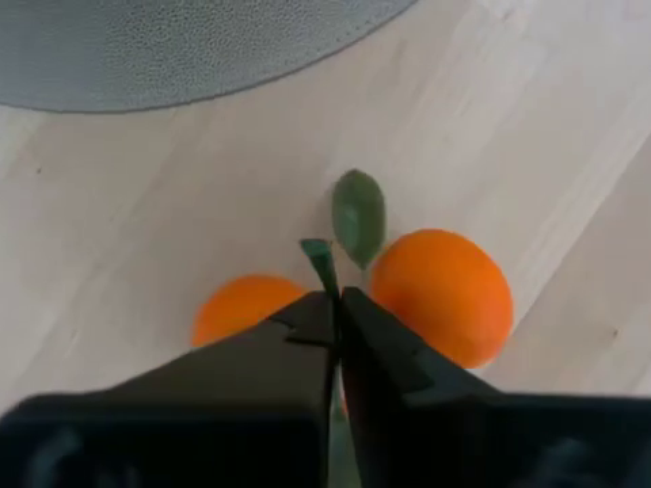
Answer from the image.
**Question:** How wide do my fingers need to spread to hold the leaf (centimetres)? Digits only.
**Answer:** 1.8

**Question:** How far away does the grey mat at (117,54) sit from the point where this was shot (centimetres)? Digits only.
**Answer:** 15.6

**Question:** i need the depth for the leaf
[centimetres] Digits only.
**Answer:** 14.4

